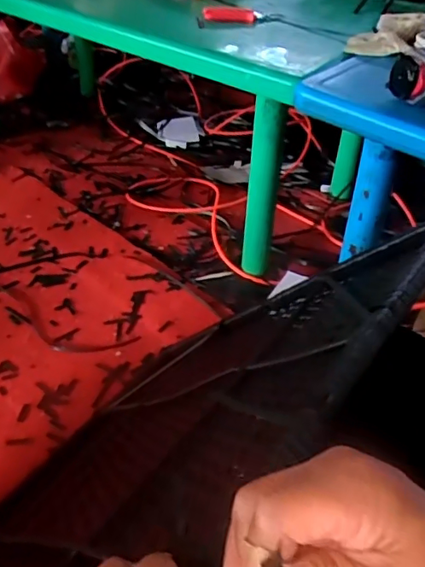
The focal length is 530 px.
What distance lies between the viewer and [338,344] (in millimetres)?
447

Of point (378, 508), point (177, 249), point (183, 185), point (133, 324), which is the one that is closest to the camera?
point (378, 508)

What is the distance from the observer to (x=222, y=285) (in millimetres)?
1147

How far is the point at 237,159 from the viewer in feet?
5.066

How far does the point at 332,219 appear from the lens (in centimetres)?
141.0

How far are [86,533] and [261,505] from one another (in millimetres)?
315

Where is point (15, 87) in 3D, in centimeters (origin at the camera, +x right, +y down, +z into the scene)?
(-67.7, -67.4, 176.4)

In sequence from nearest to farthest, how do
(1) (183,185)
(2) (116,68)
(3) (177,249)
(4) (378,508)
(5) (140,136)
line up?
(4) (378,508)
(3) (177,249)
(1) (183,185)
(5) (140,136)
(2) (116,68)

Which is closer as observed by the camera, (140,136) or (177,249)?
(177,249)

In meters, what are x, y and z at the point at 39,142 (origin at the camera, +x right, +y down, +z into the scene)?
(-0.538, -0.440, 1.607)

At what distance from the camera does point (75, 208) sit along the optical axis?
53.39 inches

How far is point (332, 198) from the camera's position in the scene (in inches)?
58.41

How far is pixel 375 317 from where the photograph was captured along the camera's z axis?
418 mm

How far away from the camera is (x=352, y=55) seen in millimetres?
855

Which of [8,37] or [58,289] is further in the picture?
[8,37]

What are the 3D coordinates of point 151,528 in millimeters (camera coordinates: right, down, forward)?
(-44, 174, 386)

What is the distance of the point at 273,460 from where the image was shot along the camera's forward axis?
1.069ft

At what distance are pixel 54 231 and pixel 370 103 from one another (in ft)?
2.747

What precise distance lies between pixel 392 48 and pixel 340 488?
82.4 cm

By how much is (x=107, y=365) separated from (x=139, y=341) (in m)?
0.081

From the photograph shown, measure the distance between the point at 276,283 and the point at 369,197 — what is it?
1.217 feet

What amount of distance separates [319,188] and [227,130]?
37.9 centimetres

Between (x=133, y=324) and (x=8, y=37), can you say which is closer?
(x=133, y=324)
